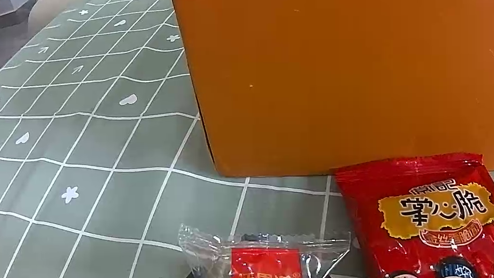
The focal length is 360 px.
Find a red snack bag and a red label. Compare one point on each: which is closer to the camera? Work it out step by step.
Red snack bag: pixel (434, 223), depth ≈ 15.3 cm
Red label: pixel (262, 274), depth ≈ 12.5 cm
Depths: 12.5 < 15.3
Answer: red label
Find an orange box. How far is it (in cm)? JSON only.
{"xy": [340, 38], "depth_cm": 13.3}
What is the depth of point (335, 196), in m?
0.195
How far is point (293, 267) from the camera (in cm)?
12.7
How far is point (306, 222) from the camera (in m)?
0.188
